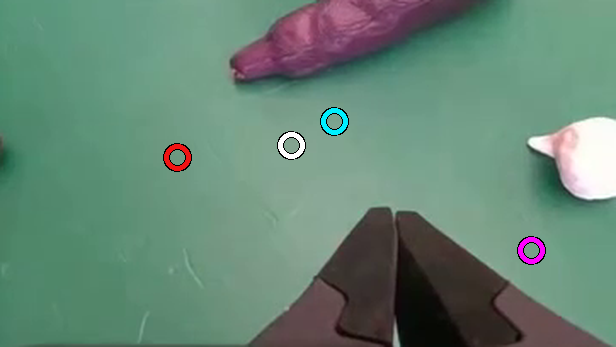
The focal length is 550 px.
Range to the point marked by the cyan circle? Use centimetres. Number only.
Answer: 24.8
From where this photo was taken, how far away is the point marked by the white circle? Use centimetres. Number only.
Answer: 24.4
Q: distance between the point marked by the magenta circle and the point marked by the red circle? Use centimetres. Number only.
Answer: 15.4
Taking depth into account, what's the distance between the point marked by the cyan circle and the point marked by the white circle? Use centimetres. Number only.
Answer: 2.2
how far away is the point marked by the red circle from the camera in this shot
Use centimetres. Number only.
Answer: 24.4
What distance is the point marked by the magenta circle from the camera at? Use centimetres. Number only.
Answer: 22.1
